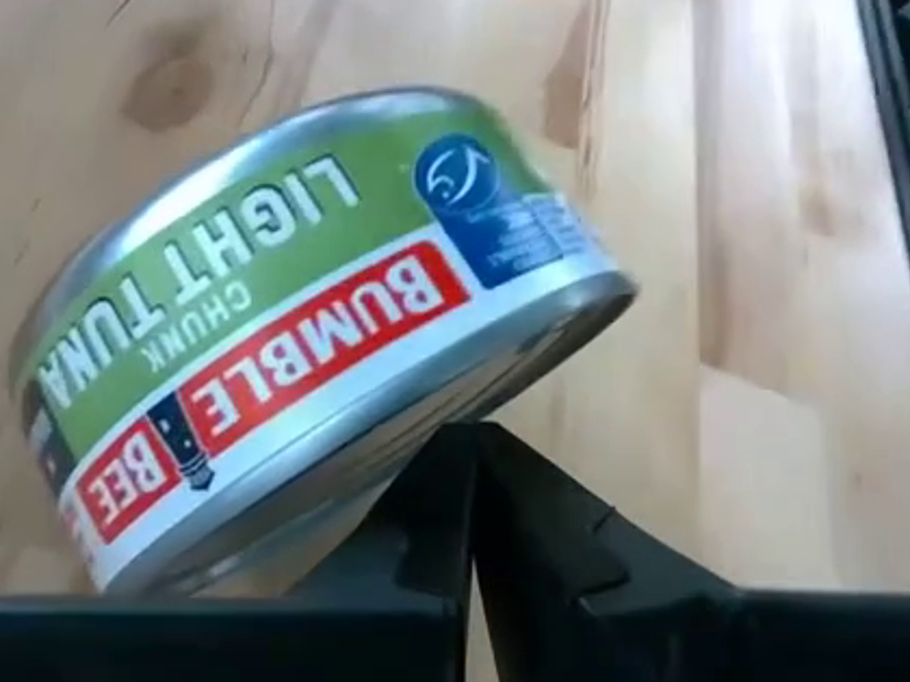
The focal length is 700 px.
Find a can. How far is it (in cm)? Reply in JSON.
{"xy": [356, 278], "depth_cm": 6.9}
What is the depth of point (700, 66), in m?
0.259
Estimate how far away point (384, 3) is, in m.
0.211
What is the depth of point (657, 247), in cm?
20.9
